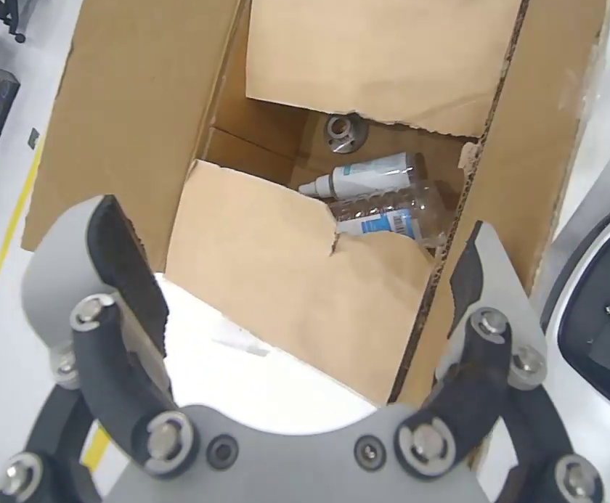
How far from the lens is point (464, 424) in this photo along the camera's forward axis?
7.1 centimetres

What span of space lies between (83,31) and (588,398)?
79.0 cm

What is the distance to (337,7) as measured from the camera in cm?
26.0

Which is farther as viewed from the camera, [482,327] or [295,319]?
[295,319]

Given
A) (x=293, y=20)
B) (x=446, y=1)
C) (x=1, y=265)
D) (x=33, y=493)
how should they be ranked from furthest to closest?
(x=1, y=265), (x=293, y=20), (x=446, y=1), (x=33, y=493)

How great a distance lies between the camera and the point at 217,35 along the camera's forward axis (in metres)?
0.295

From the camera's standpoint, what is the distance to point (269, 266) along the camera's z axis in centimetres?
27.9

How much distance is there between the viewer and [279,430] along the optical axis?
0.472m

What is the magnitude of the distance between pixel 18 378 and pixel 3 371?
20.1 centimetres

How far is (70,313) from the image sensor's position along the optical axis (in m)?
0.083

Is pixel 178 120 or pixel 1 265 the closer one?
pixel 178 120

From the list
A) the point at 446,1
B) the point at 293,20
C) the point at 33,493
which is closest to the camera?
the point at 33,493

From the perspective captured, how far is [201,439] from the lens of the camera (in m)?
0.066

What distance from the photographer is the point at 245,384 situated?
498 millimetres

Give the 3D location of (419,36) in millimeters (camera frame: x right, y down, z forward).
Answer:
(84, -156, 235)

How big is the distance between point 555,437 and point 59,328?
0.115 metres

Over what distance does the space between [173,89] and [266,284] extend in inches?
7.74

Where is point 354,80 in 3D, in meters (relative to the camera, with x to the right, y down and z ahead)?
(0.041, -0.138, 0.267)

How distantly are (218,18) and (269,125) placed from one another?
0.379 ft

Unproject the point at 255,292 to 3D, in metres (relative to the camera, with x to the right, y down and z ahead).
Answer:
(-0.040, 0.033, 0.287)

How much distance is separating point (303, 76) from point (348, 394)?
1.150ft

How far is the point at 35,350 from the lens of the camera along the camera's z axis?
194.3cm

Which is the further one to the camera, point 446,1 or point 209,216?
point 209,216
